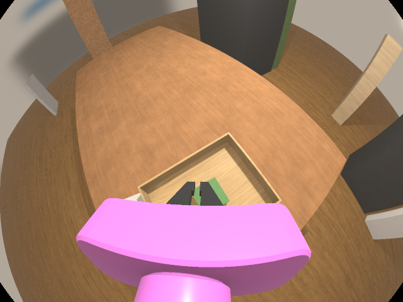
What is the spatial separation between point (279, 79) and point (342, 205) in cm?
145.7

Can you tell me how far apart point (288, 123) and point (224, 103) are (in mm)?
234

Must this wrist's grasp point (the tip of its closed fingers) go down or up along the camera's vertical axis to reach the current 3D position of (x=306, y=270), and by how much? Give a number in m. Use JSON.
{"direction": "down", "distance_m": 0.858}

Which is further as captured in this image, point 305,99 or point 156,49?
point 305,99

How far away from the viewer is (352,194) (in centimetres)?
83.2

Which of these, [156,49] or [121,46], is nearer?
[156,49]

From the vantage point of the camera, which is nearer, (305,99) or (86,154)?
(86,154)

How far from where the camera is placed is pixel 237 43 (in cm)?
98.8

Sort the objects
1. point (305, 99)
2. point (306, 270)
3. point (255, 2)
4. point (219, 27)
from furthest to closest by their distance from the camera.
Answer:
point (305, 99), point (219, 27), point (306, 270), point (255, 2)

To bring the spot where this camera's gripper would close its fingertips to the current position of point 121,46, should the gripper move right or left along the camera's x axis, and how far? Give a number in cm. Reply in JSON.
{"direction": "left", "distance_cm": 60.2}

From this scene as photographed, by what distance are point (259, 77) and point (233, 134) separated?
0.321 meters

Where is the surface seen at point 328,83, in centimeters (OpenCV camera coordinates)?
(177.9, -94.9, 140.8)

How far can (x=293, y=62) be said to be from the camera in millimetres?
1581

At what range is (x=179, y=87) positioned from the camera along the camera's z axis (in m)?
0.542

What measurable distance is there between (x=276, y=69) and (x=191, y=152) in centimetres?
176.0

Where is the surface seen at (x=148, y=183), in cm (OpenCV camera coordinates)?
(-13.3, 8.1, 35.3)

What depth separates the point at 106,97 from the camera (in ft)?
1.867

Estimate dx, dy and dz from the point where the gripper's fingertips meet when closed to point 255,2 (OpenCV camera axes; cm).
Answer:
(37.3, -105.3, 47.2)

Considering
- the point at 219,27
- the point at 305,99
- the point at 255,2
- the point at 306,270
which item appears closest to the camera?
the point at 255,2

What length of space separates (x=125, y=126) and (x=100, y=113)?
0.184m

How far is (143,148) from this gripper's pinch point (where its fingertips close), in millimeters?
354

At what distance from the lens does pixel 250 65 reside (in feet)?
3.897

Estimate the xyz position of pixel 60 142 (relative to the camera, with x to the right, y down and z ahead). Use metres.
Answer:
(-1.780, -0.108, 1.296)

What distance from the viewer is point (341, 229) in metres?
0.733

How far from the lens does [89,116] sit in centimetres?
53.5

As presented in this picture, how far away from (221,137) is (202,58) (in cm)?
47.4

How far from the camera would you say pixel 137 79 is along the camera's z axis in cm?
59.5
